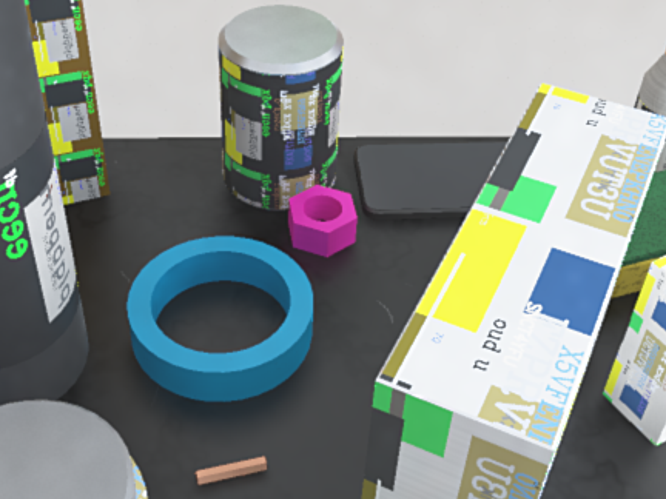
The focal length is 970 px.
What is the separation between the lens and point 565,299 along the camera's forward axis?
0.36 metres

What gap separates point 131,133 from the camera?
1.78 meters

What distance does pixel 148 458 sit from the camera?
481 mm

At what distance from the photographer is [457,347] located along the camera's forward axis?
33.7cm

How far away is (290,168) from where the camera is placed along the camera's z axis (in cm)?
58.9

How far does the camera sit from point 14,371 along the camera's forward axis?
1.543 feet

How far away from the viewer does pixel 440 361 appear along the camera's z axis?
1.091 ft

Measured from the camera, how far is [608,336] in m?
0.55

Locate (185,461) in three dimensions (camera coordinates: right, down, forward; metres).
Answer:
(-0.073, 0.105, 0.480)

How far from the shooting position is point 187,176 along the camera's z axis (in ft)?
2.09
